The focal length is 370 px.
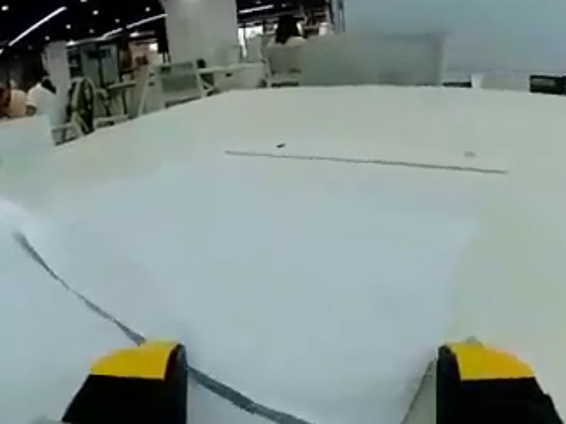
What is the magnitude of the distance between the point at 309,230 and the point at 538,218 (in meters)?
0.15

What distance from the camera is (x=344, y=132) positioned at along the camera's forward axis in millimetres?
452

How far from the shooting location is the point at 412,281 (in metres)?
0.17

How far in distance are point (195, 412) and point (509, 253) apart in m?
0.17

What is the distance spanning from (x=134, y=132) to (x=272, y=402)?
2.017 feet

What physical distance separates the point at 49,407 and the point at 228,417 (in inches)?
2.89

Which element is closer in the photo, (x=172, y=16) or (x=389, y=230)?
(x=389, y=230)

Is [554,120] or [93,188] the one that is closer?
[93,188]

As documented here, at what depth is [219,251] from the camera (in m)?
0.21

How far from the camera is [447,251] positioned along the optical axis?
18.5 centimetres

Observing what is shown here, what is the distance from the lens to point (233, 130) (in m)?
0.53

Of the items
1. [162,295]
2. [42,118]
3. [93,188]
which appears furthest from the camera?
[42,118]

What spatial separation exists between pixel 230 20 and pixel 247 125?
17.577 ft

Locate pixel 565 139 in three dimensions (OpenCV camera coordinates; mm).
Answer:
(339, -82, 343)

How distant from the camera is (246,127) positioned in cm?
53.8

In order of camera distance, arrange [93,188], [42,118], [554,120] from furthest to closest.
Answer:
[42,118] > [554,120] > [93,188]

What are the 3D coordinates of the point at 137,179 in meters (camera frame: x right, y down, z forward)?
(-0.152, -0.032, 0.362)

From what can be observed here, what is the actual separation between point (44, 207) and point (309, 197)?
26.7 cm

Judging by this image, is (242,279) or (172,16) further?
(172,16)

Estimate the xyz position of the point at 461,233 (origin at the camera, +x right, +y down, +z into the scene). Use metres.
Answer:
(0.104, 0.014, 0.198)

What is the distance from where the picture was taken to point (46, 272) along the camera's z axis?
0.20 m

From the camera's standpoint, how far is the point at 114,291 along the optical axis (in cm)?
18.1

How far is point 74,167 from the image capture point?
45.7 cm
